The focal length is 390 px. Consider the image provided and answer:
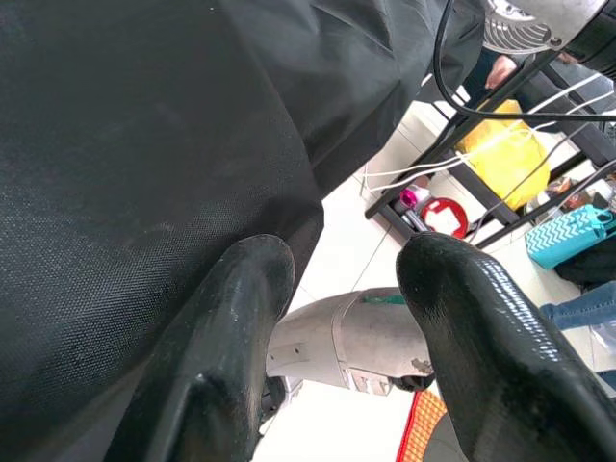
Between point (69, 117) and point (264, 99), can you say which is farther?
point (264, 99)

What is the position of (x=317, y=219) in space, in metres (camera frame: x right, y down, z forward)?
(0.002, -0.004, 0.151)

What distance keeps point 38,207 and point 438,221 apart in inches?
51.98

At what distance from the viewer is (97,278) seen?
85mm

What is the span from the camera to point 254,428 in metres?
0.068

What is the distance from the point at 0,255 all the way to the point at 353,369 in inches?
12.83

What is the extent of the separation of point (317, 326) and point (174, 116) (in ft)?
1.067

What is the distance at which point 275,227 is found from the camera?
12.7cm

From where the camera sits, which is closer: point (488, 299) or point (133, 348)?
point (488, 299)

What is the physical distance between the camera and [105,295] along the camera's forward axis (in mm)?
85

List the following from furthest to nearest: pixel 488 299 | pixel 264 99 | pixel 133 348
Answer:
pixel 264 99 > pixel 133 348 > pixel 488 299

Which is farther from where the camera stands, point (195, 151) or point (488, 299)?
point (195, 151)

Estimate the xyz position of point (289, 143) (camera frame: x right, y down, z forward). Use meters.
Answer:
(-0.007, -0.029, 0.132)

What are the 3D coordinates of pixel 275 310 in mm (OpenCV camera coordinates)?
(-8, 18, 89)

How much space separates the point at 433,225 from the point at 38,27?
1310mm

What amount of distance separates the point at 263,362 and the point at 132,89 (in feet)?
0.255

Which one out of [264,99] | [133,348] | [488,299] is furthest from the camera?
[264,99]

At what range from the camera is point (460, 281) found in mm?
70

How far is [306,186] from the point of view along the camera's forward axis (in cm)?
13.6

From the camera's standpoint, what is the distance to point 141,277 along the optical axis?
90mm

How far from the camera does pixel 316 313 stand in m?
0.418

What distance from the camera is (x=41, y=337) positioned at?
7.7cm

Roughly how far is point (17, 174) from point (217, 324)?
0.189ft
